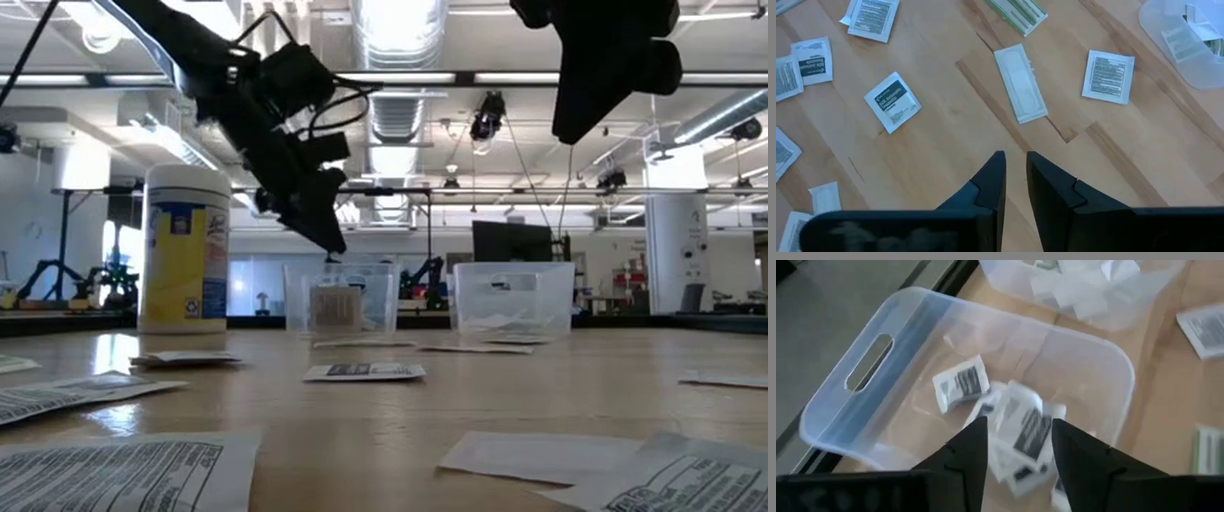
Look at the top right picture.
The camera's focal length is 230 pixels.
Query: What's the depth to the square packet at (1108, 76) (m)?
Result: ~0.257 m
Query: Give me the direct distance from the square packet at (1108, 76) to the white strip at (1019, 82). I need it in m.
Result: ~0.101 m
Query: For my lab report, what is the width of the square packet at (1108, 76) (m)?
Result: ~0.053 m
Query: What's the white strip at (1019, 82)'s width (m)?
Result: ~0.036 m
Query: From end to end, how long is the white strip at (1019, 82) (m)?
Result: ~0.090 m
Query: Report the depth value at the white strip at (1019, 82). I need it in m.
Result: ~0.262 m
